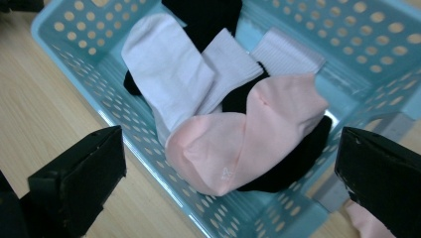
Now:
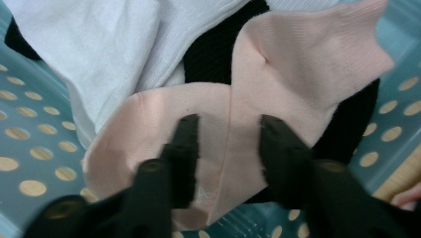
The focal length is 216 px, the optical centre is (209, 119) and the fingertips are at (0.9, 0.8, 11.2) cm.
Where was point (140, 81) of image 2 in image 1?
[197, 110]
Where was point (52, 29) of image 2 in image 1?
[152, 80]
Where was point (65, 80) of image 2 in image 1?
[152, 107]
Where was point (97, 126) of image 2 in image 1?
[171, 131]
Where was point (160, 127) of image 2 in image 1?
[206, 133]
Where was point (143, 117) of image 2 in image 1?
[197, 128]
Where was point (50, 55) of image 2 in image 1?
[147, 93]
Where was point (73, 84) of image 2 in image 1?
[157, 110]
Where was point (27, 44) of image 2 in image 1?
[136, 86]
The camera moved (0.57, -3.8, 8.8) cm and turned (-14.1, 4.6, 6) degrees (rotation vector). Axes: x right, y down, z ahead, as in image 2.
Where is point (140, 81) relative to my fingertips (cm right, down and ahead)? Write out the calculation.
In image 1: (197, 110)
Lens distortion: small
Corrected for the turn = (197, 110) rotated by (14.1, -4.6, -6) degrees = (175, 57)
Shift in x = 175 − 140 = 35 px
Pixels from centre = 175 − 209 = -34 px
Depth = (focal length × move right − pixels from centre × move ahead) ÷ shift = (216 × 0.57 − (-34) × 8.8) ÷ 35 = (123.12 − (-299.2)) ÷ 35 = 422.32 ÷ 35 = 12.1 cm
Right of the camera = (x − centre x) × depth ÷ focal length = (140 − 209) × 12.1 ÷ 216 = -3.9 cm
Down from the camera = (y − centre y) × depth ÷ focal length = (81 − 119) × 12.1 ÷ 216 = -2.1 cm
Offset = (right, down, depth) − fingertips = (-3.9, -2.1, 12.1) − (0.9, 0.8, 11.2) = (-4.8, -2.9, 0.9) cm
Between the fingers? no
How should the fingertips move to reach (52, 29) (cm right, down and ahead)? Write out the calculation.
In image 1: (152, 80)
Lens distortion: small
Corrected for the turn = (152, 80) rotated by (14.1, -4.6, -6) degrees = (121, 28)
Shift in x = 121 − 52 = 69 px
Pixels from centre = 121 − 209 = -88 px
Depth = (focal length × move right − pixels from centre × move ahead) ÷ shift = (216 × 0.57 − (-88) × 8.8) ÷ 69 = (123.12 − (-774.4)) ÷ 69 = 897.52 ÷ 69 = 13.0 cm
Right of the camera ≈ -9.6 cm
Down from the camera ≈ -5.5 cm
Offset = (right, down, depth) − fingertips = (-9.6, -5.5, 13.0) − (0.9, 0.8, 11.2) = (-10.5, -6.3, 1.8) cm
Between the fingers? no
